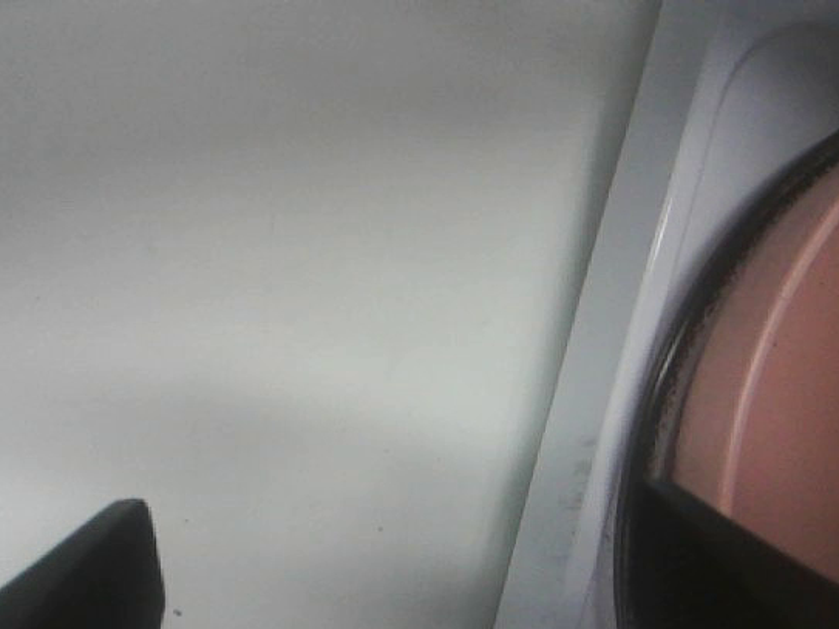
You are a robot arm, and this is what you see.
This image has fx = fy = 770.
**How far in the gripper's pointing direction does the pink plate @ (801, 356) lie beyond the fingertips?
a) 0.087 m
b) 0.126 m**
a

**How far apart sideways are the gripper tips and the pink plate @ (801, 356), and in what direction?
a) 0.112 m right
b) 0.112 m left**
a

